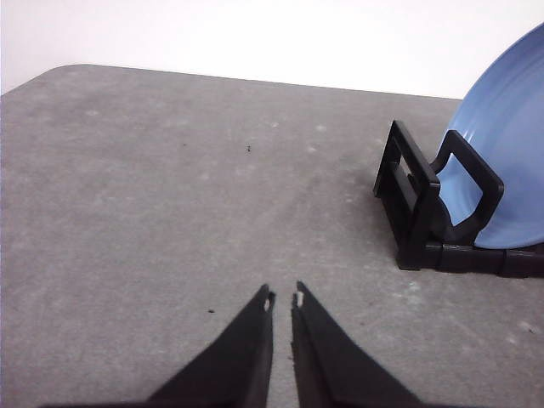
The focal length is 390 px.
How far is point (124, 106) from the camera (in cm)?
54.5
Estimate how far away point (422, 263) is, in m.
0.31
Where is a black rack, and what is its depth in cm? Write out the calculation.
Pixel: (431, 242)
Edge pixels: (456, 271), (465, 140)
Size in the image = √((465 − 456)² + (271 − 140)²) = 131 px
True size ≈ 11.3 cm
Depth = focal length × true size / size in the image = 390 × 11.3 / 131 = 33.6 cm
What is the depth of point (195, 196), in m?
0.37
